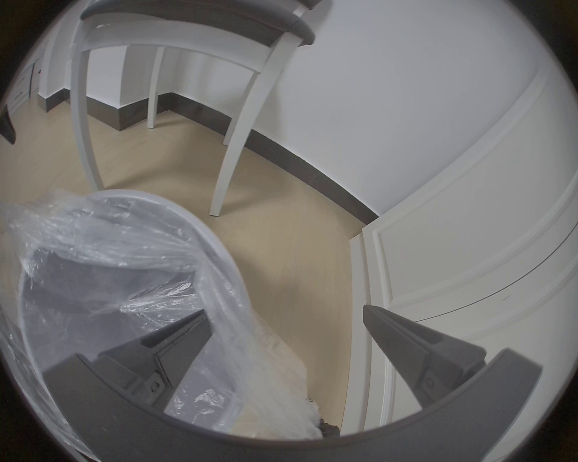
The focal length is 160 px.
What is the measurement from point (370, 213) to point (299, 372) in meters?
0.806

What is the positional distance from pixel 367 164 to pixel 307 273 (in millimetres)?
543

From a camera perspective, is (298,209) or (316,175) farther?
(316,175)

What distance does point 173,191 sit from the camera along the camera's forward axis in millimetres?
369

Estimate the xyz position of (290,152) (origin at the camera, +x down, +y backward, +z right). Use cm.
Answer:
(-35.0, -64.1, 0.7)

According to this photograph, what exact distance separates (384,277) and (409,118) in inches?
23.87

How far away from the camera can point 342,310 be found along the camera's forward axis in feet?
1.552

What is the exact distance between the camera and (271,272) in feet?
1.367

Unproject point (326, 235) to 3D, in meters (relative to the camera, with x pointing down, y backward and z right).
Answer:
(0.016, -0.628, 0.155)

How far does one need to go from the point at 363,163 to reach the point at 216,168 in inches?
23.91

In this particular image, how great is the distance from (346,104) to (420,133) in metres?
0.332

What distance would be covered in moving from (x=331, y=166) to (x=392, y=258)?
466mm

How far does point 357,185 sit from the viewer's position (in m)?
0.713

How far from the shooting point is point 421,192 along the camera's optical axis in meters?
0.422

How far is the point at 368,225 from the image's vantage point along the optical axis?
604 mm

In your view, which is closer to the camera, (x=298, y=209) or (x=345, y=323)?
(x=345, y=323)

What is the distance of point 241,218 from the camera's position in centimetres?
45.0

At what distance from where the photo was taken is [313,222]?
624 mm

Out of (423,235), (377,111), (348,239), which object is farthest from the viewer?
(348,239)

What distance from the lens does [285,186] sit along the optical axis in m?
0.649

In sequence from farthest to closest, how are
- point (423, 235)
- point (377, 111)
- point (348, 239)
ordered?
point (348, 239), point (377, 111), point (423, 235)

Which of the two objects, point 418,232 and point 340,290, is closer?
point 418,232

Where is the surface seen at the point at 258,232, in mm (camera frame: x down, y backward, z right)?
(3, -460, -89)
